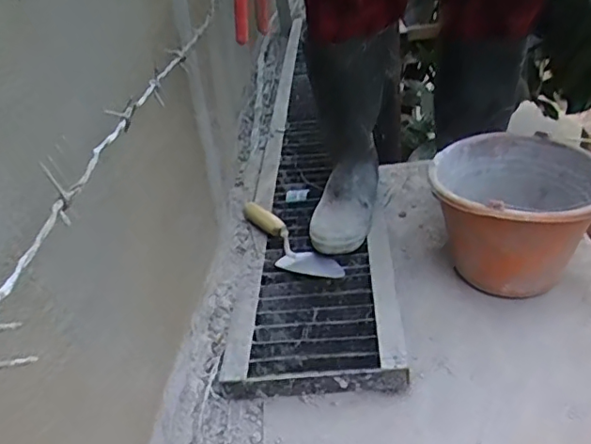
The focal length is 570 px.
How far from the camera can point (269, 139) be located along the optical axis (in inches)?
57.93

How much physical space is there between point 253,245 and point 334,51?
14.82 inches

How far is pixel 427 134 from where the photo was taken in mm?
2236

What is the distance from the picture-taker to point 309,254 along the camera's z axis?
103.8cm

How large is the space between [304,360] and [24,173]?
54.8 centimetres

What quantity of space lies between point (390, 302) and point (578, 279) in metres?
0.333

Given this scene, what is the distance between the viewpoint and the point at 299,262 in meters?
1.024

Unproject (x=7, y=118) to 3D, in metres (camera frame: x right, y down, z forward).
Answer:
(-0.187, -0.067, 0.388)

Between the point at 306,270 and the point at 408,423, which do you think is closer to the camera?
the point at 408,423

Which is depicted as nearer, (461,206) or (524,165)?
(461,206)

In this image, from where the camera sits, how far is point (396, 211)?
3.999 feet

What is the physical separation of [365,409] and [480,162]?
0.485m

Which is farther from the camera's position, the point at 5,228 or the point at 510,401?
the point at 510,401

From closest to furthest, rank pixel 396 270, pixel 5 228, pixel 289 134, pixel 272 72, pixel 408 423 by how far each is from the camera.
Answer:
pixel 5 228, pixel 408 423, pixel 396 270, pixel 289 134, pixel 272 72

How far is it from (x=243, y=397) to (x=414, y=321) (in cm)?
29.1

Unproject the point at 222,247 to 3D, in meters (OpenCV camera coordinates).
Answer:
(-0.130, 0.046, 1.035)

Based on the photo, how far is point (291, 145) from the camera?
4.682 ft

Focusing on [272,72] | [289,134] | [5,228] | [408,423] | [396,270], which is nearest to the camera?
[5,228]

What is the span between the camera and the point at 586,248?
1019mm

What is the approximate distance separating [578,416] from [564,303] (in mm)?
204

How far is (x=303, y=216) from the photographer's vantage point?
116.4 centimetres

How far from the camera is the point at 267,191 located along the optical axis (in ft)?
4.119

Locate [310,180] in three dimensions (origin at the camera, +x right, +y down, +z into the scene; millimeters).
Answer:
(34, -92, 1264)
